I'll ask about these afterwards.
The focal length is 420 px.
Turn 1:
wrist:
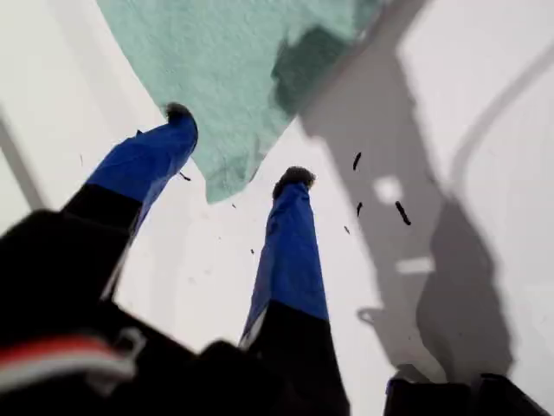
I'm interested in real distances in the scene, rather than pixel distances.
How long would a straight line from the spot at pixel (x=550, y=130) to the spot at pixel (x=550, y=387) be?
About 5.6 inches apart.
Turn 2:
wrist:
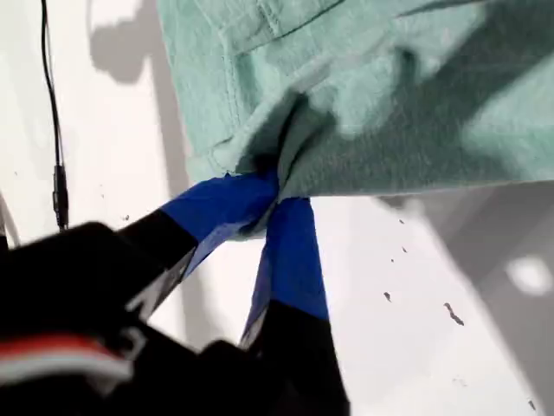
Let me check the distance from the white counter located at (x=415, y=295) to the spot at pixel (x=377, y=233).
Estimated: 1.3 inches.
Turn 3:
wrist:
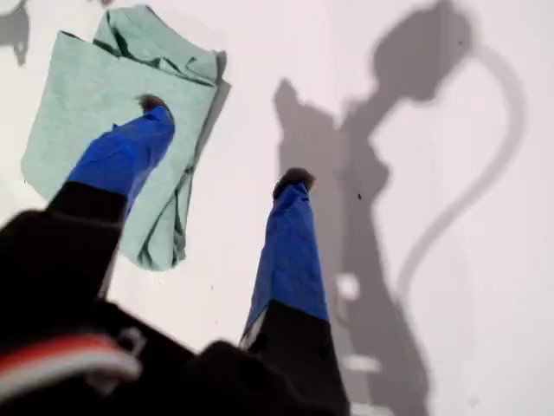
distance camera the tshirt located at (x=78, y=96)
About 12.6 inches.
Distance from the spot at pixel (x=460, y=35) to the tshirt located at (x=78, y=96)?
Somewhere around 10.4 inches.
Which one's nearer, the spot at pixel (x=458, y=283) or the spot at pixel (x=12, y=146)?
Pretty sure it's the spot at pixel (x=458, y=283).
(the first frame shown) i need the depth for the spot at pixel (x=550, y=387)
I'd estimate 8.9 inches.
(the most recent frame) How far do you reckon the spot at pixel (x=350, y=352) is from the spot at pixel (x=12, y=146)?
I'd say 12.9 inches.
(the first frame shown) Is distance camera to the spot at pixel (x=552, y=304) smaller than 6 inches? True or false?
False
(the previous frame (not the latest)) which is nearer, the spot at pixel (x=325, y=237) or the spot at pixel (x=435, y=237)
The spot at pixel (x=435, y=237), by the look of it.
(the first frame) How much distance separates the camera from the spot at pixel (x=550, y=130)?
Somewhere near 6.9 inches.
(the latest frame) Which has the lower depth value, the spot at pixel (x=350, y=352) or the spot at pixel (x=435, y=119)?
The spot at pixel (x=435, y=119), it seems.
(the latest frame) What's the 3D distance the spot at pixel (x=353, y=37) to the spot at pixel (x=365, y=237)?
They're about 4.8 inches apart.
